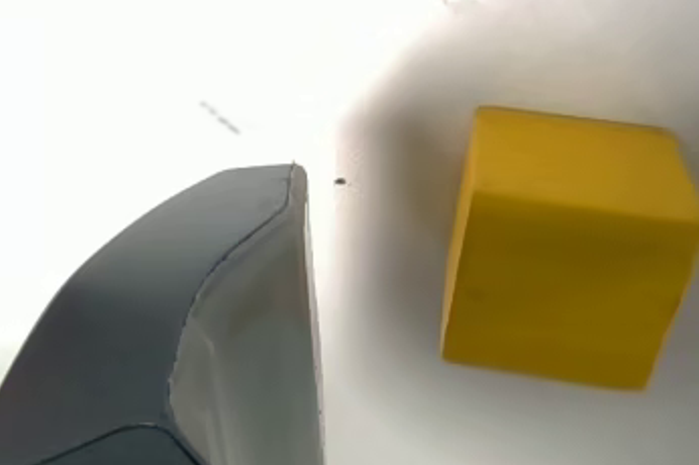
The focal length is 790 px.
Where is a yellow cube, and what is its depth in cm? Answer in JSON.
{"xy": [578, 233], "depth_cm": 13.7}
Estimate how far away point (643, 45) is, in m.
0.157
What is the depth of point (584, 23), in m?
0.157
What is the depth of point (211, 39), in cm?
17.5
